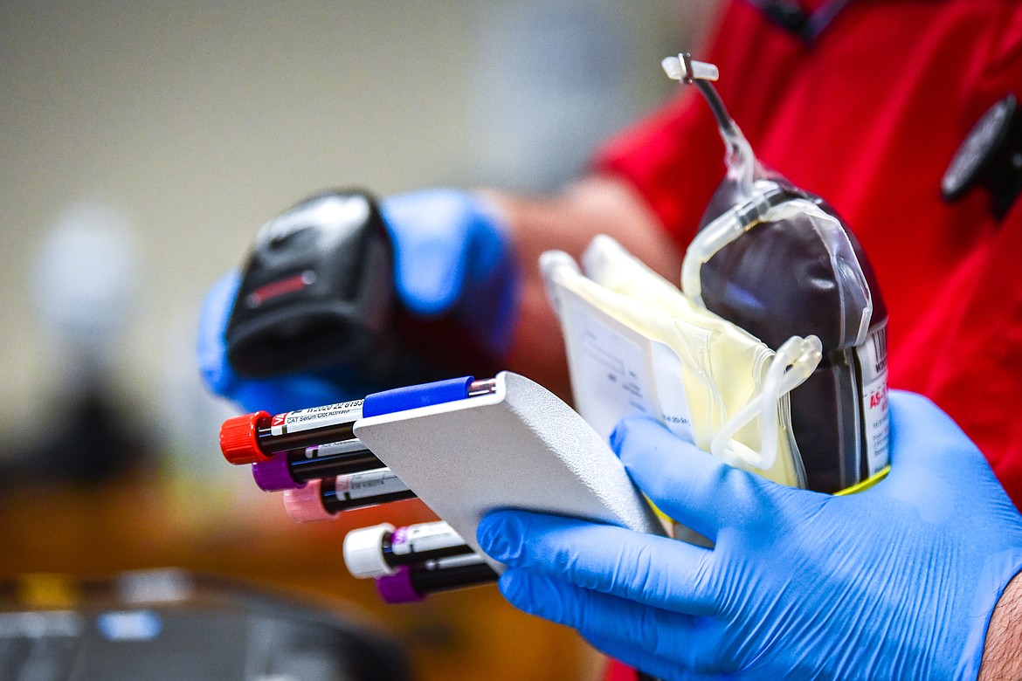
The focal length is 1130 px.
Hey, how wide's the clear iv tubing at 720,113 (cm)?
0.5 cm.
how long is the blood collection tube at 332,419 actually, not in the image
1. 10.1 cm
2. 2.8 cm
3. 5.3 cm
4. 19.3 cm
1. 10.1 cm
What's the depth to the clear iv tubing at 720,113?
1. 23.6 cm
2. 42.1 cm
2. 42.1 cm
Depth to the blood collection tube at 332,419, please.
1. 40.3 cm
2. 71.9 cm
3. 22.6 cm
1. 40.3 cm
